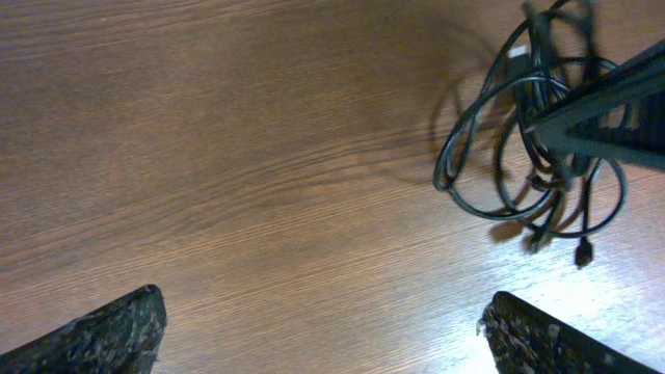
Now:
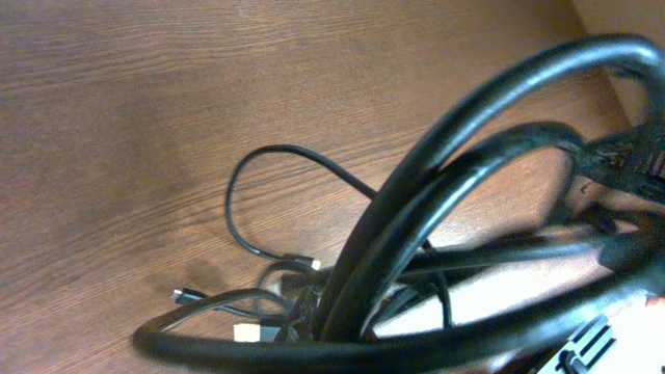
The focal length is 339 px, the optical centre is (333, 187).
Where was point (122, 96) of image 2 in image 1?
[260, 34]
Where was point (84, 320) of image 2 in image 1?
[215, 266]
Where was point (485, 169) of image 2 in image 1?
moved
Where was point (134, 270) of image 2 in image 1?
[262, 224]
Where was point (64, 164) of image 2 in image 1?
[204, 107]
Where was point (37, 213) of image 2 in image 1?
[180, 155]
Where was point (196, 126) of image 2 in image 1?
[334, 72]
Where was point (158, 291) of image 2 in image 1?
[283, 249]
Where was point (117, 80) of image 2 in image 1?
[257, 16]
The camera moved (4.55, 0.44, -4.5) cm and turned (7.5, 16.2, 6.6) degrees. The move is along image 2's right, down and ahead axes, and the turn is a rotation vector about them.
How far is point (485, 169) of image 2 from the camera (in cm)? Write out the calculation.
Match in image 1: it moved, so can't triangulate
Estimated depth ≈ 7.6 cm
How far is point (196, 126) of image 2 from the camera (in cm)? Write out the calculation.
Match in image 1: (334, 72)
Lens distortion: small
With the camera's turn undone = (334, 72) rotated by (-7.5, -16.2, -6.6) degrees = (226, 122)
Disparity in x = 226 − 196 = 30 px
Pixels from centre = 226 − 333 = -107 px
Depth = (focal length × move right − pixels from centre × move ahead) ÷ disparity = (339 × 4.55 − (-107) × (-4.5)) ÷ 30 = (1542.45 − 481.5) ÷ 30 = 1060.95 ÷ 30 = 35.4 cm
